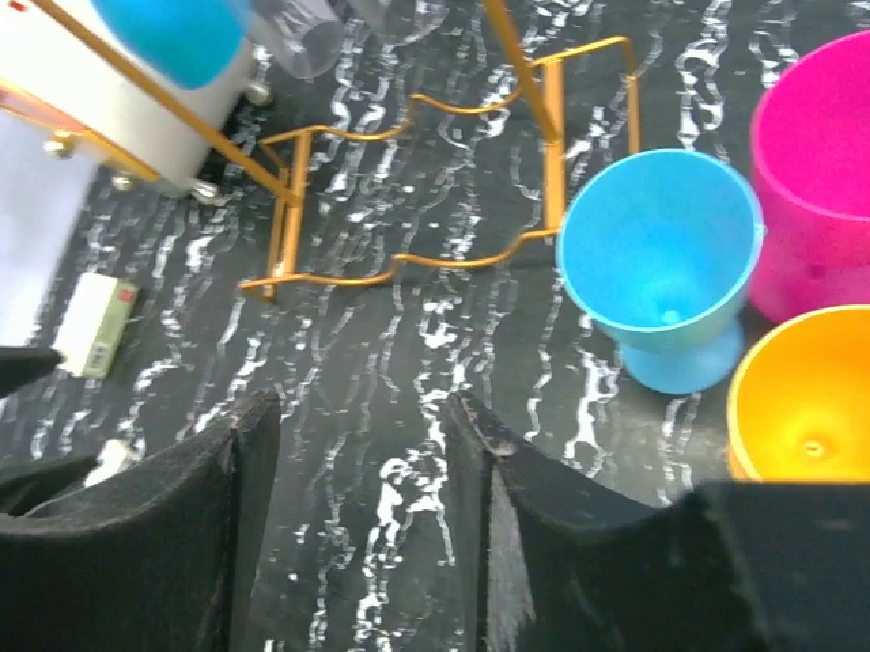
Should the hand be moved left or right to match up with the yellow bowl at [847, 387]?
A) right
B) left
A
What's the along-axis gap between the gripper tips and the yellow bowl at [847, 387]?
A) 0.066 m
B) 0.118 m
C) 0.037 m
A
